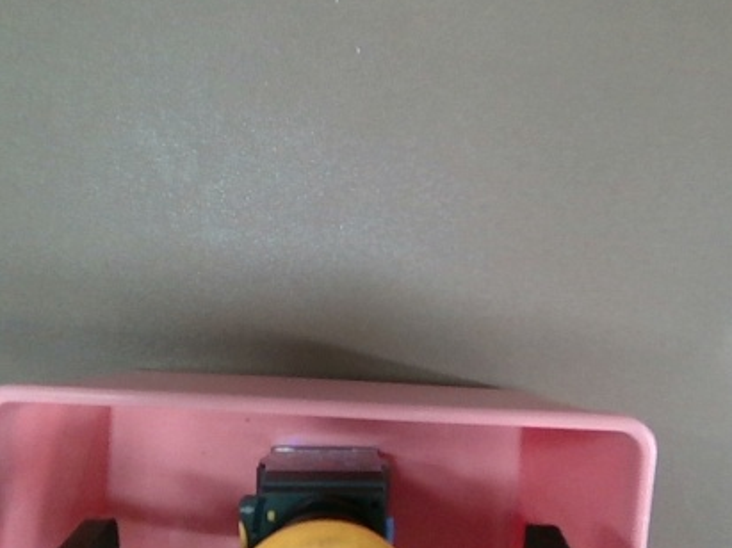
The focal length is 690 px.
[request] Should the camera swing left or right to bring the pink bin at pixel (148, 449) toward the centre of the view?
[reply] left
[request] Suppose a fan blew on the pink bin at pixel (148, 449) from the side that faces away from the centre of the picture. Which way would it get pushed, left or right?
[reply] right
